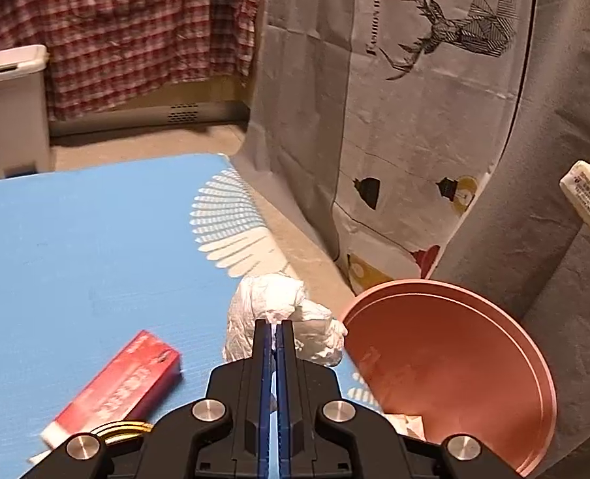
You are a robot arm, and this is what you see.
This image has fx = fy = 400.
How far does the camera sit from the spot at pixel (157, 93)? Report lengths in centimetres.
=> 116.7 centimetres.
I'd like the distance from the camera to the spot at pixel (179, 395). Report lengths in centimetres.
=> 25.0 centimetres.
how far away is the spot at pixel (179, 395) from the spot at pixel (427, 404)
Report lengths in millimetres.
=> 386 millimetres.
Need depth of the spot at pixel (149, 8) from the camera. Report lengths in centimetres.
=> 93.2 centimetres.
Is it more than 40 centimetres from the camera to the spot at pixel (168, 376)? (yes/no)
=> No.
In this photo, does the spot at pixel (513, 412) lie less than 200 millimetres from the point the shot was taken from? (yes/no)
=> No.
